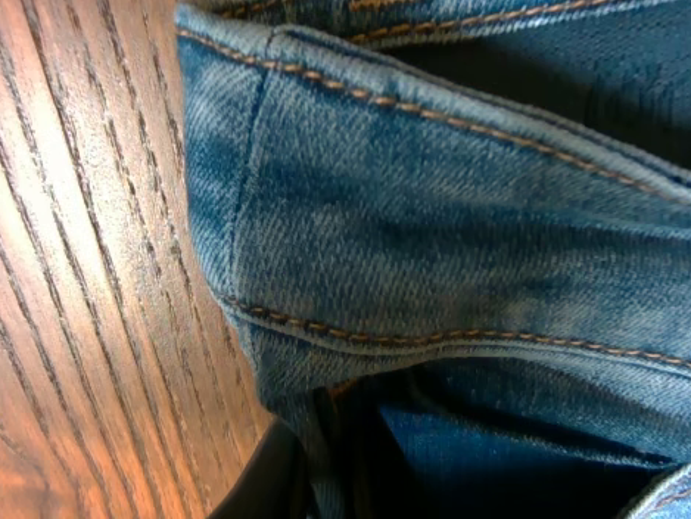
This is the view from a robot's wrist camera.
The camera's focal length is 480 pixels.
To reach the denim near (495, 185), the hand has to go right.
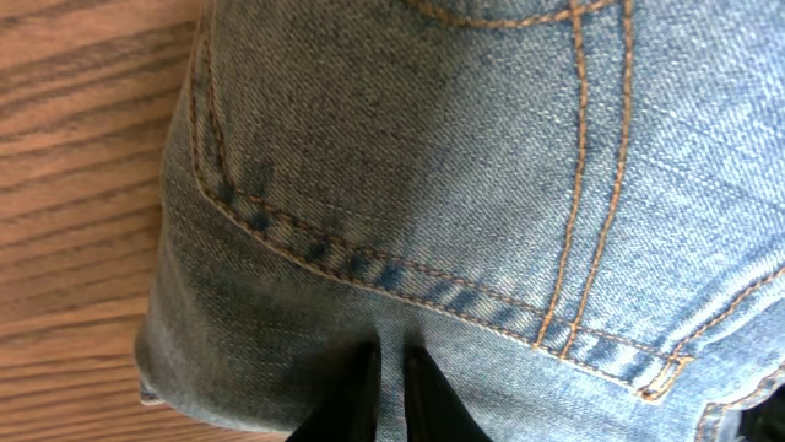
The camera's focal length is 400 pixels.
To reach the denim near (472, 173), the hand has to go right.
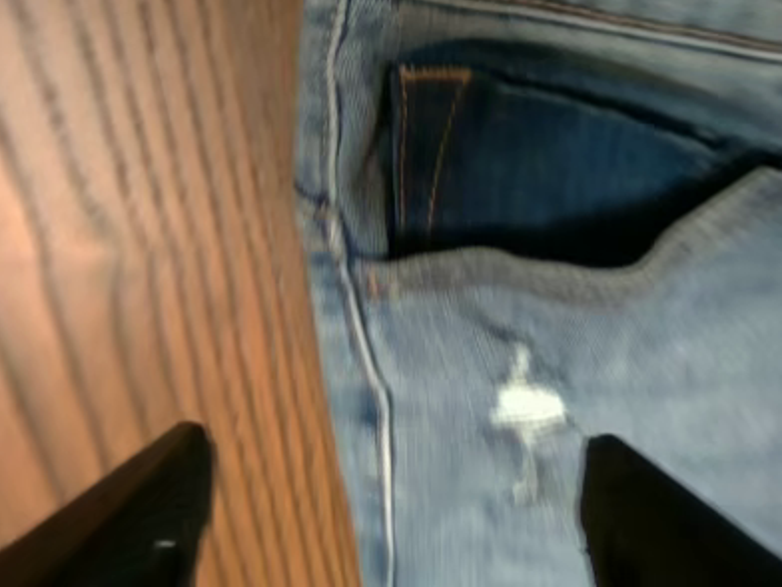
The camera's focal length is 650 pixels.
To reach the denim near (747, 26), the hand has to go right.
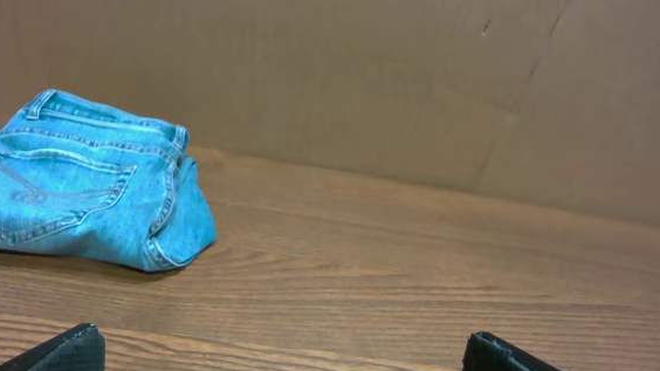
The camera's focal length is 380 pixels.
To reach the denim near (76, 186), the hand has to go left.
